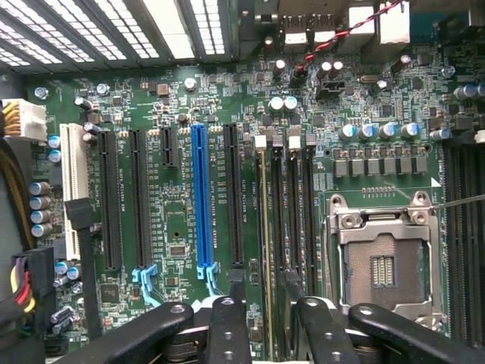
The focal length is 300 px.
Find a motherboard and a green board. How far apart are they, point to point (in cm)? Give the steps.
Motherboard: pixel (174, 159), depth: about 19.2 cm
Green board: pixel (174, 114), depth: about 19.8 cm
Offset in the image plane: about 3.1 cm
Depth offset = 19.8 - 19.2 = 0.6 cm
Straight-line distance = sqrt(offset in the image plane^2 + depth offset^2) = sqrt(3.1^2 + 0.6^2) = 3.2 cm
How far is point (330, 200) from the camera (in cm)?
19.6
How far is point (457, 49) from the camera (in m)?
0.196
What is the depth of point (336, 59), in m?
0.195
